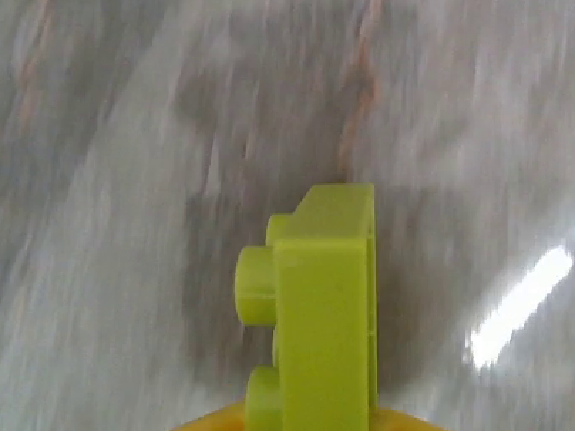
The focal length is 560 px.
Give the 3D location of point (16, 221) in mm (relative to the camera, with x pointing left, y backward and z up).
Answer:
(46, -99, -1)

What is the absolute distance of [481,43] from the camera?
0.086 meters

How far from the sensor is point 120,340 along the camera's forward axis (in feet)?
0.338

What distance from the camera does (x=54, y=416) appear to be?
0.108 meters

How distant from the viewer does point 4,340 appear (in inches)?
4.12

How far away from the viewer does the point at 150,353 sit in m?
0.103

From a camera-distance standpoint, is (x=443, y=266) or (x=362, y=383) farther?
(x=443, y=266)

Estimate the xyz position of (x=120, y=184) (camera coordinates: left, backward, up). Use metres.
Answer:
(0.028, -0.096, 0.005)

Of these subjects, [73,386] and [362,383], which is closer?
[362,383]

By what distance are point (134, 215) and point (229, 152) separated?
2.0cm

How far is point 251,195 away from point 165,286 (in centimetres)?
2.3

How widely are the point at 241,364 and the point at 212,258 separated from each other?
21mm

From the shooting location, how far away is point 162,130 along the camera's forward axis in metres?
0.093

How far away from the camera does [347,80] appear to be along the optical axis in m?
0.089

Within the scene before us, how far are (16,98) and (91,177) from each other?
17 millimetres

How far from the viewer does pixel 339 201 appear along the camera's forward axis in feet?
0.248

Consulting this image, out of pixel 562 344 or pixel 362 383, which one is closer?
pixel 362 383

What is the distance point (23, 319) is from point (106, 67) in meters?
0.048

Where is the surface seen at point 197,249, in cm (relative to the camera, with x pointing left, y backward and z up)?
(1.5, -9.8, -0.6)

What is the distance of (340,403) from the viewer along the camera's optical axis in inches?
2.32
